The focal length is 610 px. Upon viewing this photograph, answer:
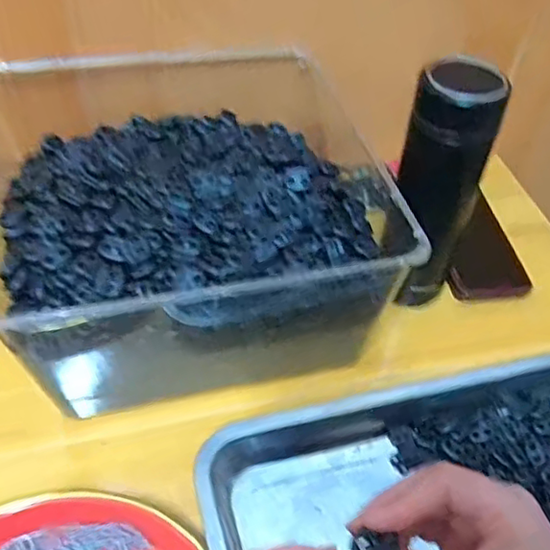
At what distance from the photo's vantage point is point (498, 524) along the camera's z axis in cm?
25.8

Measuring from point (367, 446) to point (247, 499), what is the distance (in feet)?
0.359

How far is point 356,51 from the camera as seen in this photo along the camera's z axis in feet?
3.175

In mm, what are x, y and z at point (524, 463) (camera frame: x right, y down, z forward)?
(201, 151, 469)

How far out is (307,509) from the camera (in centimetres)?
44.6

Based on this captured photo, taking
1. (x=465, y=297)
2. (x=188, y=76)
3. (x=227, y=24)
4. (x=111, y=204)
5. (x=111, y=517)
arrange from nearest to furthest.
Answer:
(x=111, y=517) → (x=111, y=204) → (x=465, y=297) → (x=188, y=76) → (x=227, y=24)

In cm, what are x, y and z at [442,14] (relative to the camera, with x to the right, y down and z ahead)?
(23.2, -35.4, 88.2)

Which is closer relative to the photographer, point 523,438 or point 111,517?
point 111,517

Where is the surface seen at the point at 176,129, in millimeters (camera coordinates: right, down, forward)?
(-94, -139, 627)

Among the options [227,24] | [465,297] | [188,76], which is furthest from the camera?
[227,24]

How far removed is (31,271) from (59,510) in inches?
6.74

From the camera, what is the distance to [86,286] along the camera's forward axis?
427mm

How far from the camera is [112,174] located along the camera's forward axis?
0.521 metres

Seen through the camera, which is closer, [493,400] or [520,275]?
[493,400]

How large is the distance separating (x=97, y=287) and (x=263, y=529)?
0.677 ft

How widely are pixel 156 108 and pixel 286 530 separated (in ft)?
1.519

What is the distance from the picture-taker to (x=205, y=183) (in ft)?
1.585

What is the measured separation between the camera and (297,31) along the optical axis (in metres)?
0.950

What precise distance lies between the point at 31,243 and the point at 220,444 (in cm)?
20.1

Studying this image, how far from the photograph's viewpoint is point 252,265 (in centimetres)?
43.6

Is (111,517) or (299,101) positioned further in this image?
(299,101)

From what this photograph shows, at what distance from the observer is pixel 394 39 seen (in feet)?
3.068

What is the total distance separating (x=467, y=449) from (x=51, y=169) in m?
0.425
